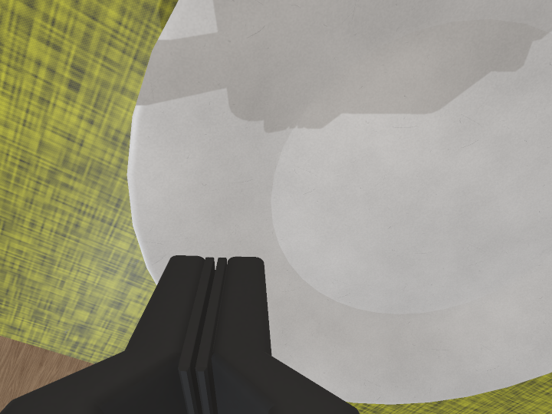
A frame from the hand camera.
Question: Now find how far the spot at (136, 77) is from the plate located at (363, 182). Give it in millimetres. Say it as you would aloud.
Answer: Ninety-six millimetres

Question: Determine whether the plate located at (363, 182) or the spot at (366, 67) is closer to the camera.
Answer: The spot at (366, 67)

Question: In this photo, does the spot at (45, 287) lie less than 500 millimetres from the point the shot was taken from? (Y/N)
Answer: Y

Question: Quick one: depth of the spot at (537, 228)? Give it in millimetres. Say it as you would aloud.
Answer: One hundred sixty-seven millimetres

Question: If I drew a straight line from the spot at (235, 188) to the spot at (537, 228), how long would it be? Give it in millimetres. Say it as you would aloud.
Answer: One hundred thirty-nine millimetres

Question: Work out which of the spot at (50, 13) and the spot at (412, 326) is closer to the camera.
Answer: The spot at (50, 13)

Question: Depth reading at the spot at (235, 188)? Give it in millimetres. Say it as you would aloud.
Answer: One hundred forty-six millimetres

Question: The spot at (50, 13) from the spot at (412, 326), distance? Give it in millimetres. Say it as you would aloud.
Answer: Two hundred eleven millimetres

